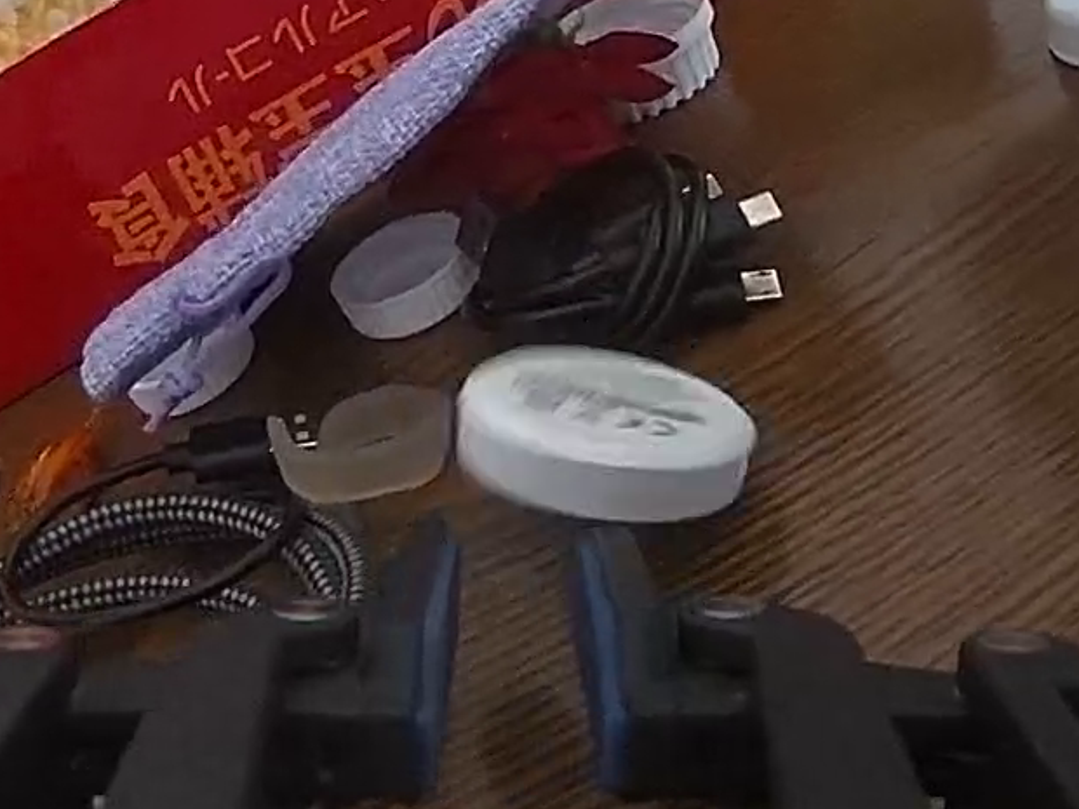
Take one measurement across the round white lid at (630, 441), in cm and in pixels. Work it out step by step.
Real size ≈ 3.8 cm
Endpoints: (457, 415), (750, 459)
Apparent size = sqrt((750 - 457)^2 + (459 - 415)^2) = 296 px
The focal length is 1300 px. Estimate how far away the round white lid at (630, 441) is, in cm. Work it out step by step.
Depth = focal length * real size / apparent size = 1300 * 3.8 / 296 = 16.7 cm
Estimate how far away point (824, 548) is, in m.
0.167
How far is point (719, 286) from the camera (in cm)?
21.3
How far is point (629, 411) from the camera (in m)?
0.170
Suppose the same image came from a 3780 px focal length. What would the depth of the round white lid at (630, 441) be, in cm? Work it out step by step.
Depth = focal length * real size / apparent size = 3780 * 3.8 / 296 = 48.5 cm
